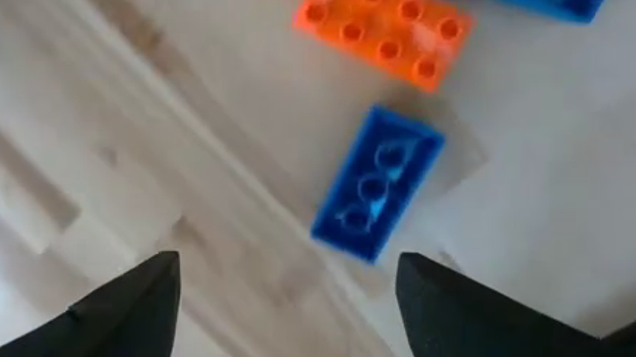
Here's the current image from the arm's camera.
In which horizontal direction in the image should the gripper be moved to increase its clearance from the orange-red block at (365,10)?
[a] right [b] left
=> [b]
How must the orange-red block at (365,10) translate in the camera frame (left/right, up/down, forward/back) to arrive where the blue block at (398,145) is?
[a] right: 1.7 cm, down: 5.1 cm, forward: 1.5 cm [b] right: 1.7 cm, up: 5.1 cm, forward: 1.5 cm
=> [a]
